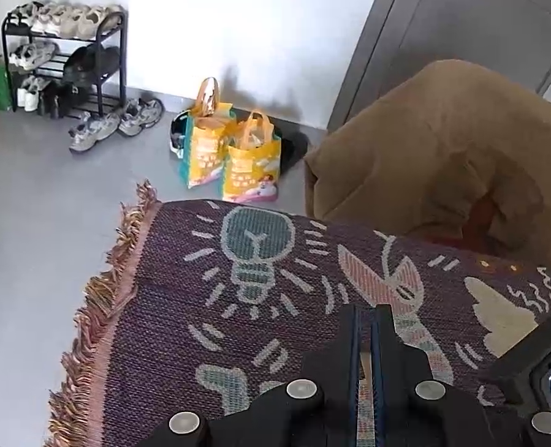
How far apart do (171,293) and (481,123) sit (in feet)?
1.640

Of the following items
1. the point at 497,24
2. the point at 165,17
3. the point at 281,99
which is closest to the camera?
the point at 497,24

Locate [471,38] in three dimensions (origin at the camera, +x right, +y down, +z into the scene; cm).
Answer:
(75.5, -76.1, 124.2)

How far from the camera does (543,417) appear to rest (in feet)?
0.186

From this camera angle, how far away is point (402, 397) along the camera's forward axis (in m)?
0.076

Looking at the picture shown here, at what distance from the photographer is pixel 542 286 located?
1.363 feet

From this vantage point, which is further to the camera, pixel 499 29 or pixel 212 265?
pixel 499 29

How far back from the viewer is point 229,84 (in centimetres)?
160.2

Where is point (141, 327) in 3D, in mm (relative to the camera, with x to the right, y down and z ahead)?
(-119, 88, 305)

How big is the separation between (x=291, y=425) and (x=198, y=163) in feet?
4.319

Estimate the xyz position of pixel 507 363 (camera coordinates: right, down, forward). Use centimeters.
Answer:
(13.1, 8.5, 18.0)

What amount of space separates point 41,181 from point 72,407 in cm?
134.1

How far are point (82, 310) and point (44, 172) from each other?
1314 mm

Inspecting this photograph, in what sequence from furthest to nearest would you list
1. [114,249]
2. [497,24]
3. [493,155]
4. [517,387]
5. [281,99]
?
[281,99], [497,24], [493,155], [114,249], [517,387]

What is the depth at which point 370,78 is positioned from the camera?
4.817 ft

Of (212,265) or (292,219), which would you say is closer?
(212,265)

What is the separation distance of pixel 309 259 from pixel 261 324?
0.092 meters

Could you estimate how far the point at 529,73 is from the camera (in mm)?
1278

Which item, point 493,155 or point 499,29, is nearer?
point 493,155

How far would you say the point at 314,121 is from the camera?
5.520ft

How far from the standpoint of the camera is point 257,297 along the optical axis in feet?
1.145

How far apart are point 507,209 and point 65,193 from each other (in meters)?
1.409

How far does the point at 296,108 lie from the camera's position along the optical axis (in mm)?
1646
